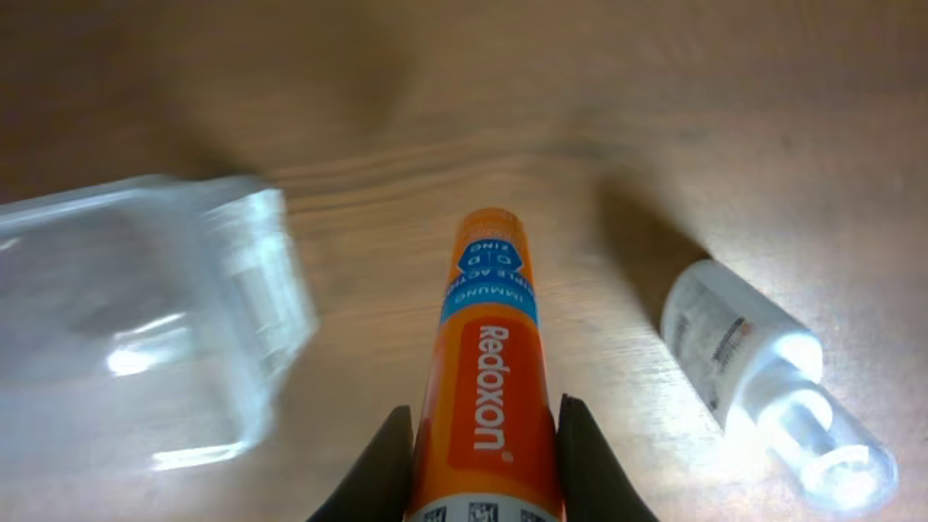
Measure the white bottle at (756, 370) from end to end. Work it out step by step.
True span ≈ 13.3 cm
Opposite edges: (669, 296), (893, 488)
Span in the image = √((893 − 669)² + (488 − 296)²) = 295 px
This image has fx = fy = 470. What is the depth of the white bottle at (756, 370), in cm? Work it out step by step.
Distance = focal length × true span / span in the image = 470 × 13.3 / 295 = 21.2 cm
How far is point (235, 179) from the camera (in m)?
0.267
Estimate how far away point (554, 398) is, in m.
0.316
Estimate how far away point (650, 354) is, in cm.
30.2
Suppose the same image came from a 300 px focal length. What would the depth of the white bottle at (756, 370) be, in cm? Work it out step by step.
Distance = focal length × true span / span in the image = 300 × 13.3 / 295 = 13.5 cm
